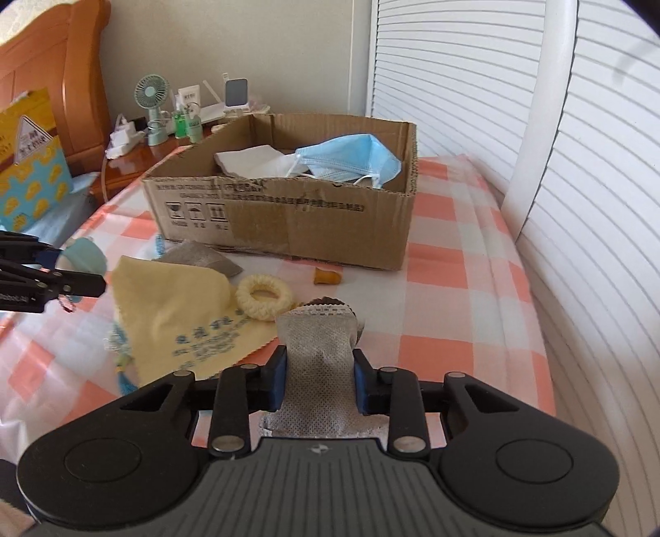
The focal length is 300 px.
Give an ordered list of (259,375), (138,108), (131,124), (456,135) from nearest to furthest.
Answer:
(259,375)
(456,135)
(131,124)
(138,108)

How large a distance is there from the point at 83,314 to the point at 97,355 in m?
0.063

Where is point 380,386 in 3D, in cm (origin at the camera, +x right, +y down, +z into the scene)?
(1.8, 3.2, 9.2)

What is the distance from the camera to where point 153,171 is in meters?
0.263

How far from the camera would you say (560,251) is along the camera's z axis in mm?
280

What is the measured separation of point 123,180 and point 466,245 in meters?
0.706

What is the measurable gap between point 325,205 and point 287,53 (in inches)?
34.95

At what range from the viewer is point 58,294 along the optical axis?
161 millimetres

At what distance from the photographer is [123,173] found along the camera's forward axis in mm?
601

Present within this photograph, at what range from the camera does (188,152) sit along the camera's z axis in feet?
1.017

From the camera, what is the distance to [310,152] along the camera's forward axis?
0.332m

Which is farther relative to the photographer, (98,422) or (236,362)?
(236,362)

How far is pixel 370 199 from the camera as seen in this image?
21.6 centimetres

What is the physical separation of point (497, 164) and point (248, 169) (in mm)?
382

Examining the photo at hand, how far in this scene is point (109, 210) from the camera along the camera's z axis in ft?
1.152

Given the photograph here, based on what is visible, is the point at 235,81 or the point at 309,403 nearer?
the point at 309,403

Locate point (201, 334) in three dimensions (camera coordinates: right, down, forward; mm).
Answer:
(-88, 37, 211)

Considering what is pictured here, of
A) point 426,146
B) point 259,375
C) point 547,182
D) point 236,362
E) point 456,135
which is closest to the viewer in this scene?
point 259,375

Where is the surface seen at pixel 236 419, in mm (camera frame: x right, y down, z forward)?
(-20, 32, 65)

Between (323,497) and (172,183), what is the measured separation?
10.71 inches

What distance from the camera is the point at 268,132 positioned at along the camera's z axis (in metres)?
0.435

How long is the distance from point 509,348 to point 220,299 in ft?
0.745

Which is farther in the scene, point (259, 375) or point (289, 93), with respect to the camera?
point (289, 93)
